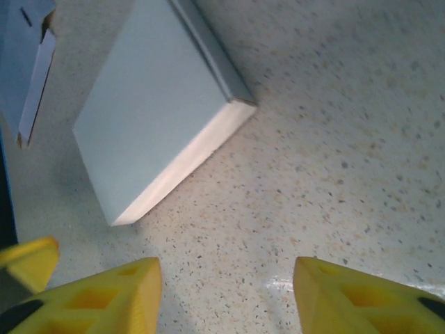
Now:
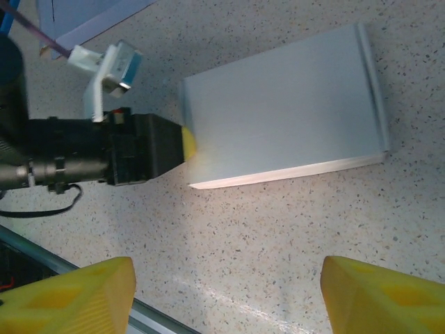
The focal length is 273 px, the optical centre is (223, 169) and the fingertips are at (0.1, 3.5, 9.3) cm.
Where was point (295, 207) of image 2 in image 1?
[225, 181]
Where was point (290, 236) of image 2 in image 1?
[235, 218]
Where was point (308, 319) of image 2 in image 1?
[293, 314]
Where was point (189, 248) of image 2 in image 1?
[163, 272]
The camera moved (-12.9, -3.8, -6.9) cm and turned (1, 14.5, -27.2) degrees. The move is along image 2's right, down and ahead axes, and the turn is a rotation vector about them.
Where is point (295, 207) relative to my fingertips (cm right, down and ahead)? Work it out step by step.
Match in image 1: (225, 181)
Lens distortion: small
Without the rotation = (225, 181) rotated by (-1, -14.5, 27.2) degrees = (150, 169)
Shift in x = 150 - 295 = -145 px
Pixels from centre = 150 - 223 = -73 px
Depth = (focal length * move right - pixels from centre * move ahead) / shift = (273 * (-12.9) - (-73) * (-6.9)) / (-145) = (-3521.7 - 503.7) / (-145) = -4025.4 / (-145) = 27.8 cm
Right of the camera = (x - centre x) * depth / focal length = (295 - 223) * 27.8 / 273 = 7.3 cm
Down from the camera = (y - centre y) * depth / focal length = (207 - 169) * 27.8 / 273 = 3.9 cm
From the fingertips = (right, down, depth) - fingertips = (7.3, 3.9, 27.8) - (0.1, 3.5, 9.3) = (7.2, 0.4, 18.5) cm
Would the fingertips close on that exact spot? no
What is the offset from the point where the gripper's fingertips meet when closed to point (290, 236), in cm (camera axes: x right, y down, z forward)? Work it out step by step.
Match in image 1: (235, 218)
Lens distortion: small
Without the rotation = (235, 218) rotated by (-1, -14.5, 27.2) degrees = (142, 208)
Shift in x = 142 - 290 = -148 px
Pixels from centre = 142 - 223 = -81 px
Depth = (focal length * move right - pixels from centre * move ahead) / shift = (273 * (-12.9) - (-81) * (-6.9)) / (-148) = (-3521.7 - 558.9) / (-148) = -4080.6 / (-148) = 27.6 cm
Right of the camera = (x - centre x) * depth / focal length = (290 - 223) * 27.6 / 273 = 6.8 cm
Down from the camera = (y - centre y) * depth / focal length = (236 - 169) * 27.6 / 273 = 6.8 cm
From the fingertips = (right, down, depth) - fingertips = (6.8, 6.8, 27.6) - (0.1, 3.5, 9.3) = (6.7, 3.3, 18.3) cm
Would the fingertips close on that exact spot? no
